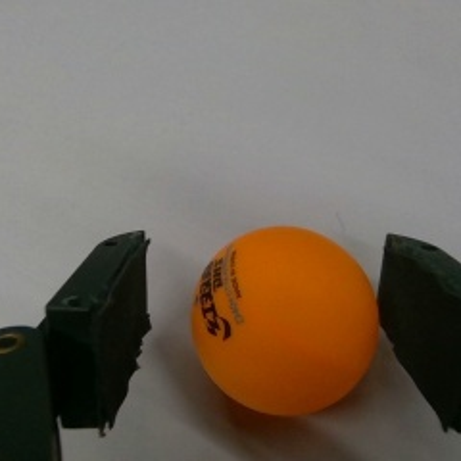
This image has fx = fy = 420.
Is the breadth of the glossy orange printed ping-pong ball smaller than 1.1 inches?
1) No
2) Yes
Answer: 1
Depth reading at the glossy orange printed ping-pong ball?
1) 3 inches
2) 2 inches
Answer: 1
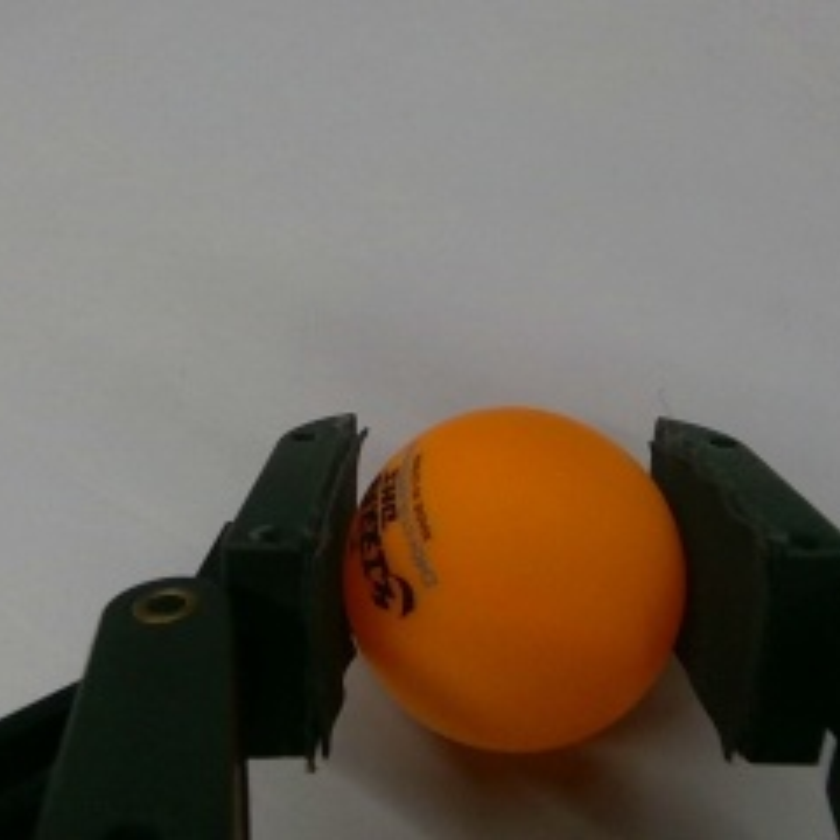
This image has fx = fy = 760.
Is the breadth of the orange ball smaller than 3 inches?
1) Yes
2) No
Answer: 1
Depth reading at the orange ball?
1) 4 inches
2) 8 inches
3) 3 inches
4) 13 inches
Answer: 3
